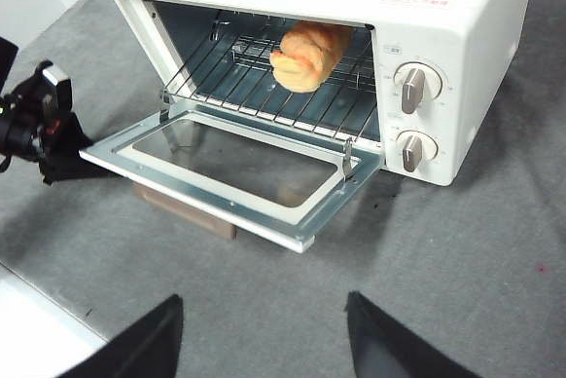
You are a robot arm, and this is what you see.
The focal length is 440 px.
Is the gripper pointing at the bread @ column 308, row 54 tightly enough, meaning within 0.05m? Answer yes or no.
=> no
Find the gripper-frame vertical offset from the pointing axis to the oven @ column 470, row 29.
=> For the arm to point straight at the oven @ column 470, row 29, its up/down shift in gripper coordinates is 7.3cm up.
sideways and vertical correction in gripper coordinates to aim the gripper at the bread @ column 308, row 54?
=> It's 4.3cm right and 5.2cm up in the gripper's frame.
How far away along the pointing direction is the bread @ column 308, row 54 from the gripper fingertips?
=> Still 33.1cm.
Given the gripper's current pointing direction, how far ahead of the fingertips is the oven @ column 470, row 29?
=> Around 20.7cm to go.
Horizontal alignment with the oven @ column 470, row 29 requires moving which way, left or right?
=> My answer: right.
